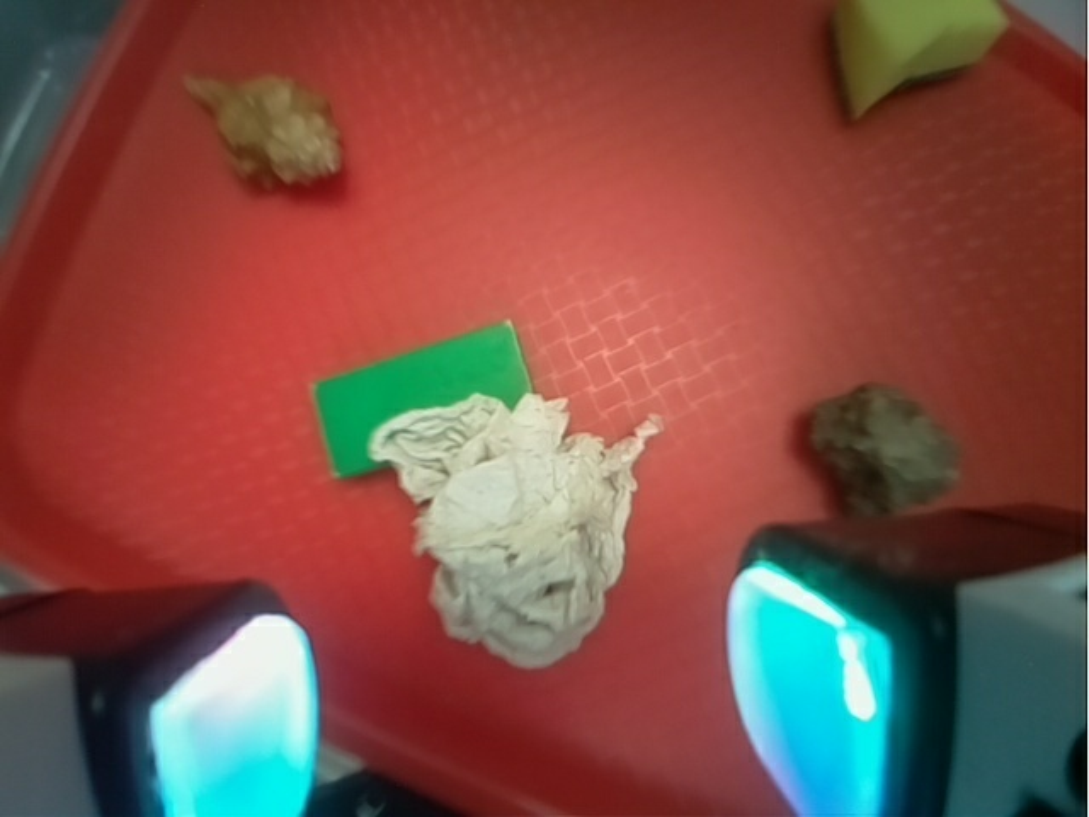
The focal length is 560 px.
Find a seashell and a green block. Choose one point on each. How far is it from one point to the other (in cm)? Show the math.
Seashell: at (269, 126), depth: about 15.8 cm
Green block: at (422, 394), depth: about 15.5 cm
Gap across the image: about 9.1 cm
Depth gap = 15.8 - 15.5 = 0.3 cm
Total distance = sqrt(gap across the image^2 + depth gap^2) = sqrt(9.1^2 + 0.3^2) = 9.1 cm
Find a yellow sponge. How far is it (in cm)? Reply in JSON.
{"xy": [909, 43], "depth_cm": 14.7}
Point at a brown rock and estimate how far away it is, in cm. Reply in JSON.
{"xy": [882, 446], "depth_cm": 13.2}
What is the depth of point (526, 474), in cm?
13.6
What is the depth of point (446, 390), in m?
0.15
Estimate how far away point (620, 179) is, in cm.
17.4
